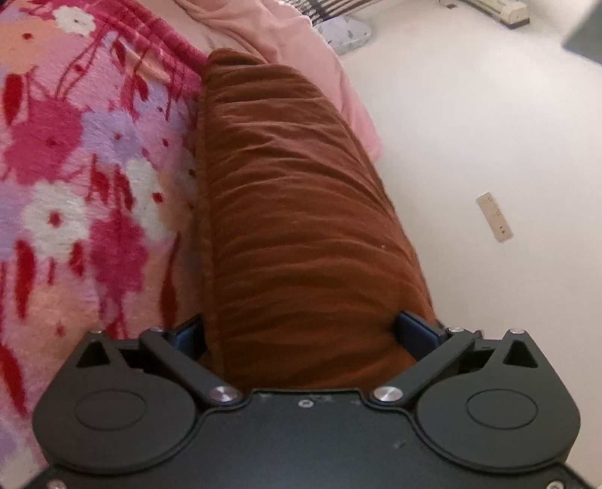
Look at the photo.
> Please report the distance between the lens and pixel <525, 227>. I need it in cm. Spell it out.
one hundred seven centimetres
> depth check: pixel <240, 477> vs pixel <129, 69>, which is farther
pixel <129, 69>
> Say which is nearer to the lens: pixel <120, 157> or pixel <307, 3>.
pixel <120, 157>
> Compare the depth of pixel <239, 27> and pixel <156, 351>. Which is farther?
pixel <239, 27>
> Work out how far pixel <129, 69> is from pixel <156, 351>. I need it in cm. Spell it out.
twenty-one centimetres
